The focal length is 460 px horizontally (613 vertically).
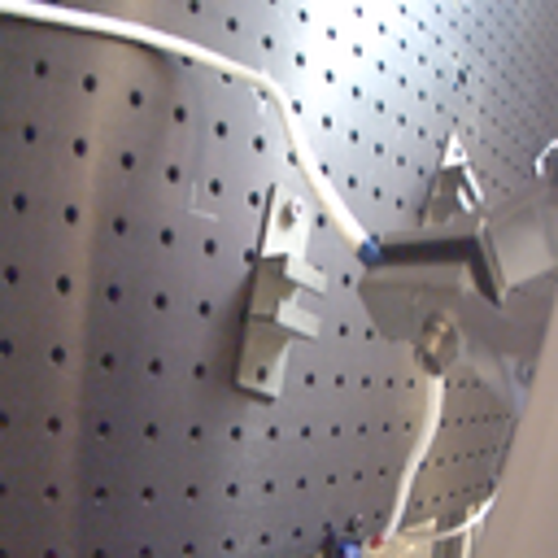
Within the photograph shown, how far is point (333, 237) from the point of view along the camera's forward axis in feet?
0.939

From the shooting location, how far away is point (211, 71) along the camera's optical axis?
0.237m

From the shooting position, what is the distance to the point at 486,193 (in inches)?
15.98

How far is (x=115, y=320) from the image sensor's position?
20.6 centimetres

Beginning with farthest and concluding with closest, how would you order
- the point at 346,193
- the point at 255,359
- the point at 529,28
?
the point at 529,28
the point at 346,193
the point at 255,359

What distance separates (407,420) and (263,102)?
0.201m

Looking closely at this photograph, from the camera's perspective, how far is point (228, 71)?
8.91 inches

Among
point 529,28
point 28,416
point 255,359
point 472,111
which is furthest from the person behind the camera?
point 529,28

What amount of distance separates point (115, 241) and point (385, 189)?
191mm

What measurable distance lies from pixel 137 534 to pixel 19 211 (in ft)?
0.435

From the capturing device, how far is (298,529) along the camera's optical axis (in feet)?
0.886

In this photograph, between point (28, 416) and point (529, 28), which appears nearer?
point (28, 416)

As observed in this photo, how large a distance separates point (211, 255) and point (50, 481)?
0.390 feet

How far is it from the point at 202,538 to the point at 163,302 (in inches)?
3.83

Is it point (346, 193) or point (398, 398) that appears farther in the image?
point (398, 398)

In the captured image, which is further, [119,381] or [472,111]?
[472,111]

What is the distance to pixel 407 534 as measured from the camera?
33.9cm

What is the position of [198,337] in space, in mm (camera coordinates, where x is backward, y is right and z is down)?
(-232, -43, 21)

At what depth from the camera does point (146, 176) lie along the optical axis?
21.6 centimetres

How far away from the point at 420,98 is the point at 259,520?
271 mm

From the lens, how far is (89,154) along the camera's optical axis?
0.199 metres

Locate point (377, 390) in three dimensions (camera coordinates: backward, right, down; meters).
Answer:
(-0.309, 0.065, 0.056)

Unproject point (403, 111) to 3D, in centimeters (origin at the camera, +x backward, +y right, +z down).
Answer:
(-33.2, 9.1, -9.8)
